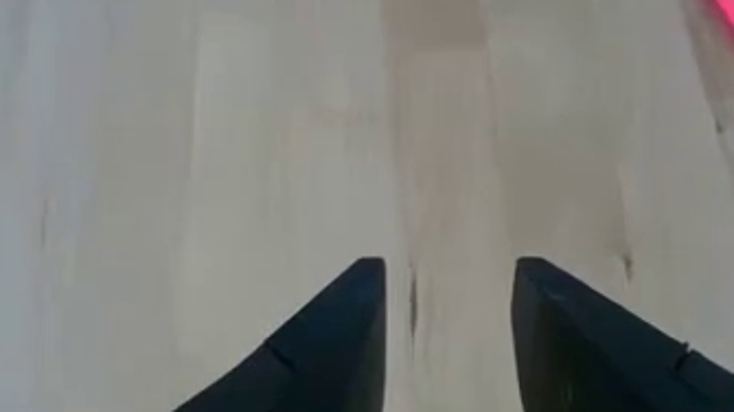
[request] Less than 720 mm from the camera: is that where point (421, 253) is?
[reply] yes
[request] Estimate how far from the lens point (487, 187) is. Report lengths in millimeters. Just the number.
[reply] 309
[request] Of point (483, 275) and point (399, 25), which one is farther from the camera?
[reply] point (399, 25)
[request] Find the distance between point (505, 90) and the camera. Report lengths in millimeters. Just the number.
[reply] 326
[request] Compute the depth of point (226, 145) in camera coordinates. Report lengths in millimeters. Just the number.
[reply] 332
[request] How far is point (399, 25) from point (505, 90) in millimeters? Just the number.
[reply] 63
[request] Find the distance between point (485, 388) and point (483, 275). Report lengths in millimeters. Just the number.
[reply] 46
